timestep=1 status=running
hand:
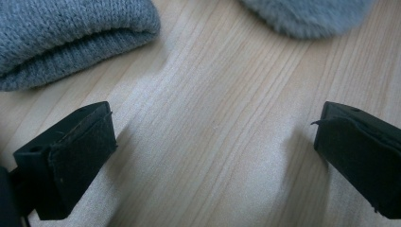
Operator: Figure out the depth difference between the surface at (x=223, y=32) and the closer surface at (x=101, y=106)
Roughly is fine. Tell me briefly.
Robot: 4 centimeters farther.
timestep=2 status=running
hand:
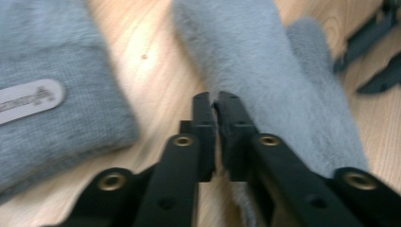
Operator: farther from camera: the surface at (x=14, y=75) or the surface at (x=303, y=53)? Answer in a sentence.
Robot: I think the surface at (x=303, y=53).
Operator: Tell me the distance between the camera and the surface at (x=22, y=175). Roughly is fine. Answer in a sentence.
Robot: It's roughly 9 centimeters from the lens.
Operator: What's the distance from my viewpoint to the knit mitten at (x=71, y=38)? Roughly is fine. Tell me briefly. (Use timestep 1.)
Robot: 9 centimeters or so.
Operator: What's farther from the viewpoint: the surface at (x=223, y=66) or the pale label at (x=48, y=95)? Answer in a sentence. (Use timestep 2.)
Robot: The more distant is the surface at (x=223, y=66).
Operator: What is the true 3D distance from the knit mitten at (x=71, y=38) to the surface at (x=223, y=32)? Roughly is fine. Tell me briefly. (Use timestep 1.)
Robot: Approximately 8 centimeters.
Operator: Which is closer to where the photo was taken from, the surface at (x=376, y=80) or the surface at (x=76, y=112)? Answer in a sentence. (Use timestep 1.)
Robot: I'd say the surface at (x=76, y=112).
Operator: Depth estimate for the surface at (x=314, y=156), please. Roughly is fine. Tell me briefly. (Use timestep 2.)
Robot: About 11 centimeters.
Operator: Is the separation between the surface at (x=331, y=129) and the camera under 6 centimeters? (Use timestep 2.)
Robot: no
